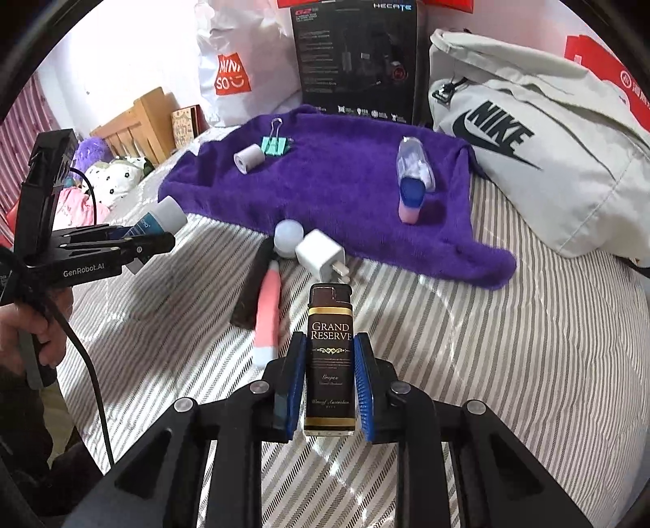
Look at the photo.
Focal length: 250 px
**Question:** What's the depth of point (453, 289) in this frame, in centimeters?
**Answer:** I'd estimate 17.9 cm.

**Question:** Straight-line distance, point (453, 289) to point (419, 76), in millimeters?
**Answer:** Around 327 mm.

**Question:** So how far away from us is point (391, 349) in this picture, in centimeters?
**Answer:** The depth is 16.0 cm.

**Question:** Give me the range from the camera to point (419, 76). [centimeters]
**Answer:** Roughly 27.0 cm from the viewpoint.

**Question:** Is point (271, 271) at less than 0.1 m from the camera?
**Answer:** no

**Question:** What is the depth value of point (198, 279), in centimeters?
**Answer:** About 20.7 cm from the camera.

